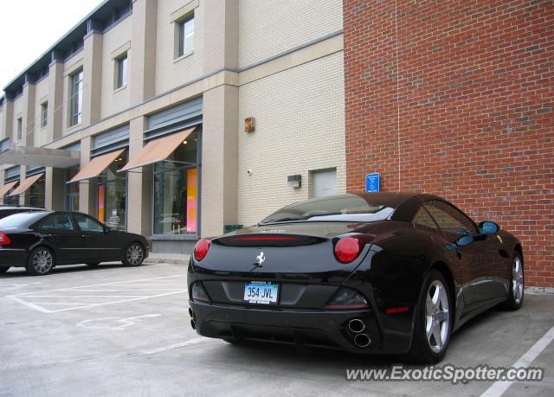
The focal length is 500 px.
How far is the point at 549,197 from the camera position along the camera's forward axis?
729 centimetres

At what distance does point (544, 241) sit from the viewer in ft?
23.9

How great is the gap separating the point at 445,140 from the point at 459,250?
14.9ft

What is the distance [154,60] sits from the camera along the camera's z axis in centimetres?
1903

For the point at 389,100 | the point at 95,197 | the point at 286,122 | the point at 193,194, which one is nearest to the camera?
the point at 389,100

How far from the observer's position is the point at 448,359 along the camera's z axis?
3.89m

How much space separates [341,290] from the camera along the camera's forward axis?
11.1ft

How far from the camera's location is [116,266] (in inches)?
521

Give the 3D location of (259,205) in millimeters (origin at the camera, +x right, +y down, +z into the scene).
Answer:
(-492, 192, 13906)

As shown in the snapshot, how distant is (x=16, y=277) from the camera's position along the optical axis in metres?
11.2

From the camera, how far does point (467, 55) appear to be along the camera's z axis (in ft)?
27.3

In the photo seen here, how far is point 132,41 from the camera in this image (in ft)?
65.7

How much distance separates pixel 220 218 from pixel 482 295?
10.3m

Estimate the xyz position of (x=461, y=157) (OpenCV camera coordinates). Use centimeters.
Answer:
(305, -67, 829)

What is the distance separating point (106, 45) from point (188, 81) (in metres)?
8.50

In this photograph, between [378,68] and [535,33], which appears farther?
[378,68]

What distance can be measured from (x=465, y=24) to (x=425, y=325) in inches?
254

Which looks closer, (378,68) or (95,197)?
(378,68)

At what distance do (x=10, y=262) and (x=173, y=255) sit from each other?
5.70 meters

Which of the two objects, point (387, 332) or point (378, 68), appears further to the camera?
point (378, 68)

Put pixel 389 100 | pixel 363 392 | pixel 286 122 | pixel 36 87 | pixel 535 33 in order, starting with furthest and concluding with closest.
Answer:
pixel 36 87 → pixel 286 122 → pixel 389 100 → pixel 535 33 → pixel 363 392

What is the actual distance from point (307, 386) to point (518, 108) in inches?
241

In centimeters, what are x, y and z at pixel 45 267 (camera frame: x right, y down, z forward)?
(-524, 157, 1136)
